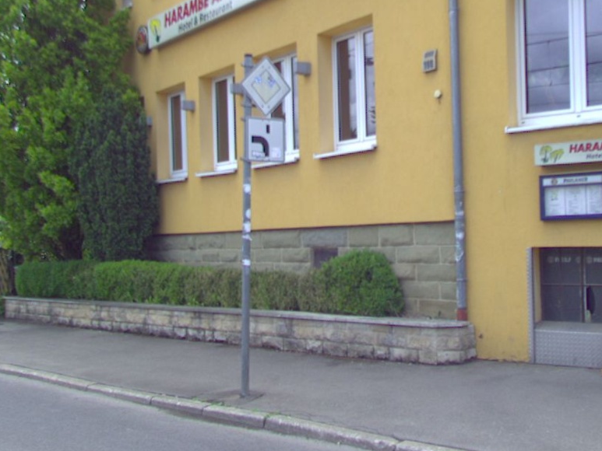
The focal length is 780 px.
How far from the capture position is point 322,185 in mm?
10355

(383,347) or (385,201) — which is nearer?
(383,347)

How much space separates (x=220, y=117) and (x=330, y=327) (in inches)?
206

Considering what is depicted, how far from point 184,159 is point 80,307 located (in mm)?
3072

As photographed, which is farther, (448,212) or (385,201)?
(385,201)

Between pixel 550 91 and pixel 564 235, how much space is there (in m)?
1.60

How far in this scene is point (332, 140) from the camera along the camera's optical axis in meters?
10.6

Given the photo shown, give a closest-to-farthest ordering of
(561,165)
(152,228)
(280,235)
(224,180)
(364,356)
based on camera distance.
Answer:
(561,165), (364,356), (280,235), (224,180), (152,228)

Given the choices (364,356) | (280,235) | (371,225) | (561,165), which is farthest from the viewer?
(280,235)

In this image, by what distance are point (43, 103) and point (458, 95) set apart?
27.3ft

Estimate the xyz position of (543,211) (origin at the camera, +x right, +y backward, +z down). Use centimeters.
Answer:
(248, -786, -13)

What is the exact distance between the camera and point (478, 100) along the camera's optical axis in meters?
8.39

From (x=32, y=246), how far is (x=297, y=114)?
6.54 meters

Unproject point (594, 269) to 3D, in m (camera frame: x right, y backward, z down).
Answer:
(3.01, -7.88, 0.44)

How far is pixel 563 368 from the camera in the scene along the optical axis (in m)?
7.66

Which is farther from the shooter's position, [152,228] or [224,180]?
[152,228]

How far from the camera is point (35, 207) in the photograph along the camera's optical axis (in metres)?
14.1

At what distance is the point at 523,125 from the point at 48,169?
896 cm

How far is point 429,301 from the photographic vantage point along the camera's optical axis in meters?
9.01

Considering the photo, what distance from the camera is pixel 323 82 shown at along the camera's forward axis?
34.4 feet

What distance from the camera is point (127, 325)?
1238 centimetres

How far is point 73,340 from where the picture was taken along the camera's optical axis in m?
12.0

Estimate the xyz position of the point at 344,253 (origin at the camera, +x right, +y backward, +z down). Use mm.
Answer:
(577, -10151, 355)
